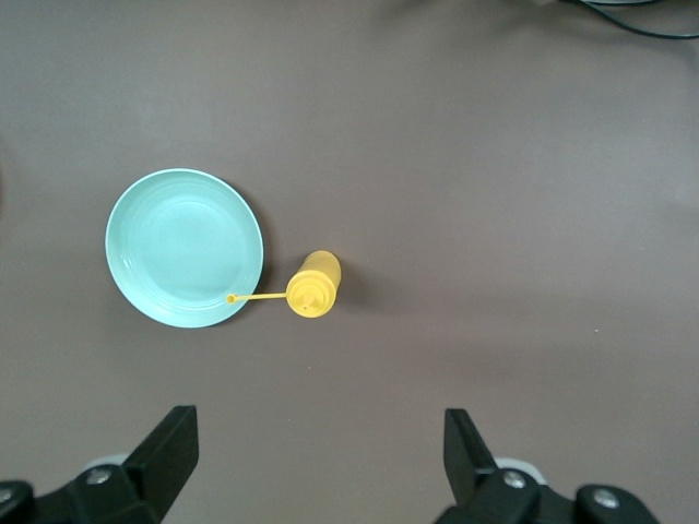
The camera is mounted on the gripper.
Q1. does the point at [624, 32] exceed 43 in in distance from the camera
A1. nope

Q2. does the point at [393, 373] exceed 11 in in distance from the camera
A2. yep

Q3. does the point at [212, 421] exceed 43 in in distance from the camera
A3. nope

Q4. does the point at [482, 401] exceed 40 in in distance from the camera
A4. nope

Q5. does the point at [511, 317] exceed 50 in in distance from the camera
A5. nope

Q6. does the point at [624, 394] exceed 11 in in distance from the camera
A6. yep

